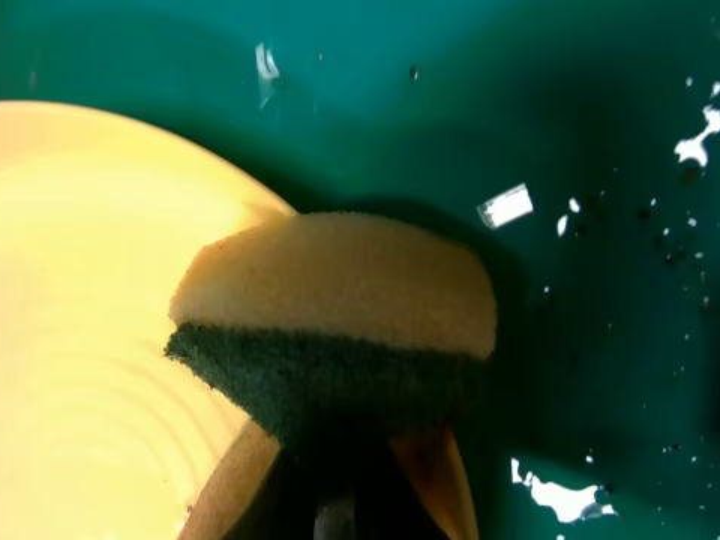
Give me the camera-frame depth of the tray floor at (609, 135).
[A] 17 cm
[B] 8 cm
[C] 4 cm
[B] 8 cm
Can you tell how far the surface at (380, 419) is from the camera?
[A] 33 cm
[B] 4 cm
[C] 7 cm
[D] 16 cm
[C] 7 cm
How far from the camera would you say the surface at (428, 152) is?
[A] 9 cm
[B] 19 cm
[A] 9 cm
